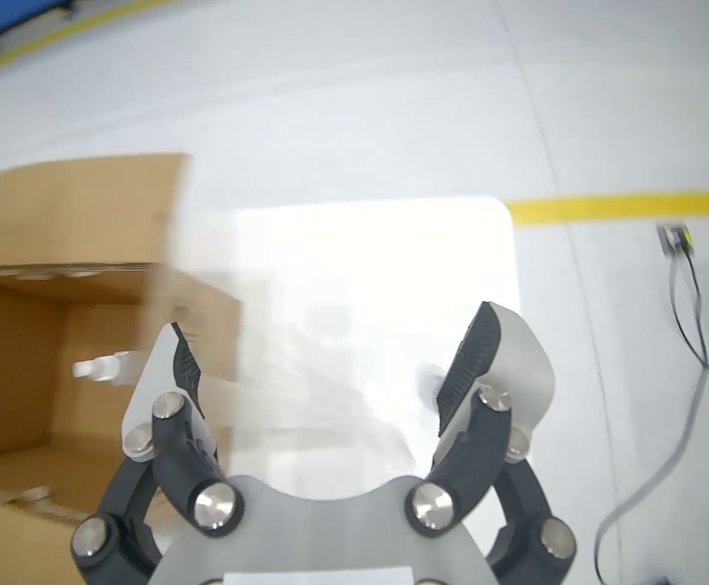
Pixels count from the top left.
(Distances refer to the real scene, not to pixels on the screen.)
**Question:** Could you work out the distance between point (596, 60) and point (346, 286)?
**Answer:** Approx. 61.3 in.

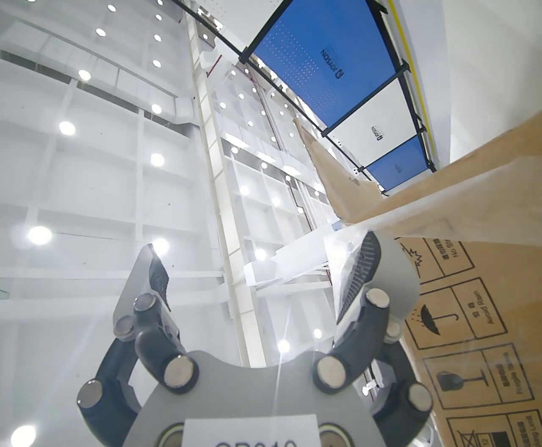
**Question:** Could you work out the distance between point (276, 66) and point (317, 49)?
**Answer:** Approx. 16.7 in.

